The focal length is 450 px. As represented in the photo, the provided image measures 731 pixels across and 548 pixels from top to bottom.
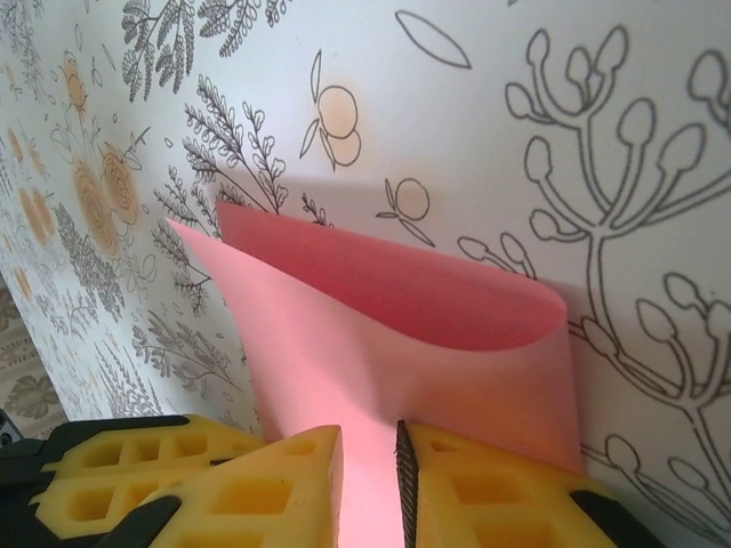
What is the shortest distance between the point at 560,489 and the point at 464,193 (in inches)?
1.75

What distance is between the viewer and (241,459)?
74mm

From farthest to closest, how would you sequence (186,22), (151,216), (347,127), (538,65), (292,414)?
(151,216) → (292,414) → (186,22) → (347,127) → (538,65)

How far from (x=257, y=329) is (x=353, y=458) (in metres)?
0.042

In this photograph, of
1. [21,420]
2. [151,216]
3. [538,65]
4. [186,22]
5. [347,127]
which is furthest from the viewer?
[21,420]

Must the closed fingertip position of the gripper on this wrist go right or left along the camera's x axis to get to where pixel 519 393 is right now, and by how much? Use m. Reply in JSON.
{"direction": "right", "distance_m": 0.022}

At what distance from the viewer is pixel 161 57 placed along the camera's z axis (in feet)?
0.361

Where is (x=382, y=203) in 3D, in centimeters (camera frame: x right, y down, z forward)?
(0.2, -1.2, 7.6)

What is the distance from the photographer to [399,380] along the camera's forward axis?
87mm

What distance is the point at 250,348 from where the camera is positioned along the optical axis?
0.128 meters

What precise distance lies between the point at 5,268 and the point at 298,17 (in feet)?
1.980

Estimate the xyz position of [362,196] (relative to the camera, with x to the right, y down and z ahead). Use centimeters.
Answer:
(-0.1, -1.4, 7.9)

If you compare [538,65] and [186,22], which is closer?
[538,65]

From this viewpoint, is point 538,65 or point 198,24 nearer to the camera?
point 538,65

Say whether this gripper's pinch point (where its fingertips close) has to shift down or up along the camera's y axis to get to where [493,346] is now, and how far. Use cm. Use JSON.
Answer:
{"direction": "up", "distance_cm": 2.4}

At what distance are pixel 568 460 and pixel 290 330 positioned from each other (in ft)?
0.216

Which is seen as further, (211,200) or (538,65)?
(211,200)

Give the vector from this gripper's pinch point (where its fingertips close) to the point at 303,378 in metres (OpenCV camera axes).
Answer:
(-0.018, -0.009, 0.020)

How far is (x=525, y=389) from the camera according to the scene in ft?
0.221

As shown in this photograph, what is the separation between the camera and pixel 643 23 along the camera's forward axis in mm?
44

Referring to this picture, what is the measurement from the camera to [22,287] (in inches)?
18.21

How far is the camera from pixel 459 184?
0.064 meters

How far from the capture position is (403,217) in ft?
0.242

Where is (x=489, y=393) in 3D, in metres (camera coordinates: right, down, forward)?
(0.020, 0.020, 0.073)

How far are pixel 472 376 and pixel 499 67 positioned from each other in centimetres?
4.6

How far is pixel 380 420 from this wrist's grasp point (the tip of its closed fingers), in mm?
5

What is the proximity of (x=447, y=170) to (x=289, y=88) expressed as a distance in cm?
3.6
